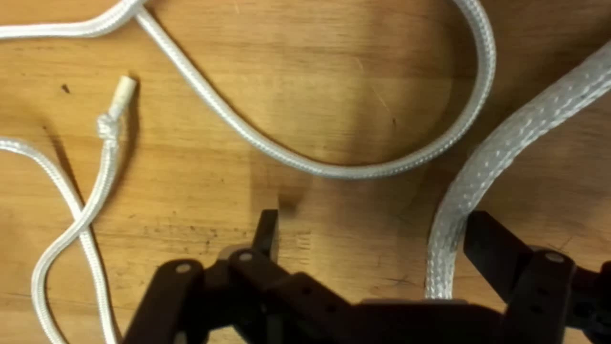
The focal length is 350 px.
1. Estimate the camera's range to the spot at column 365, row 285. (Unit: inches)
The spot at column 365, row 285 sits about 7.5 in away.
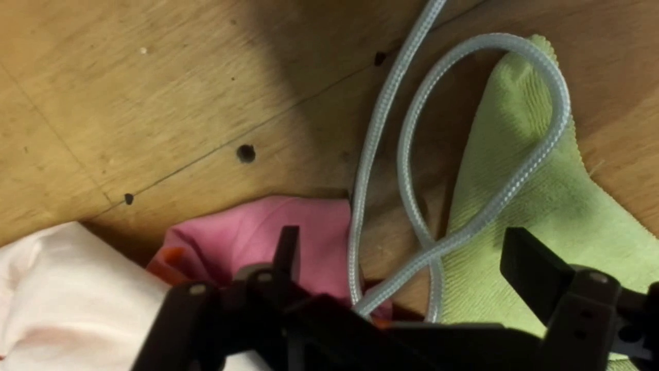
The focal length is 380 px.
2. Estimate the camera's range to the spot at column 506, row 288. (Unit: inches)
The spot at column 506, row 288 sits about 7.2 in away.
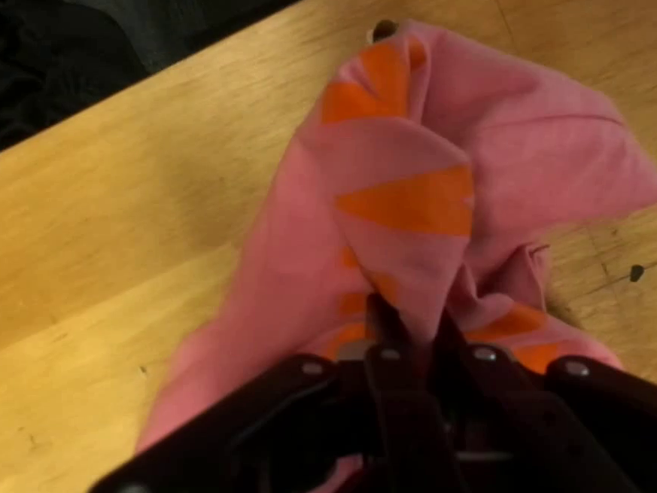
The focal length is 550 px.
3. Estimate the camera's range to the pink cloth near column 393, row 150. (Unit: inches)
The pink cloth near column 393, row 150 sits about 6.1 in away.
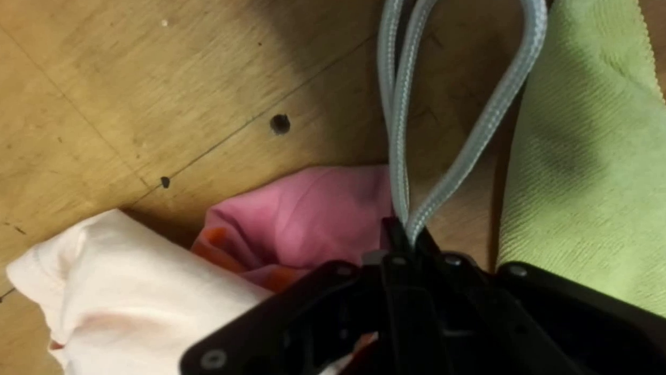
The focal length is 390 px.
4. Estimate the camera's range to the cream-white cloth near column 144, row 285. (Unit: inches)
The cream-white cloth near column 144, row 285 sits about 6.8 in away.
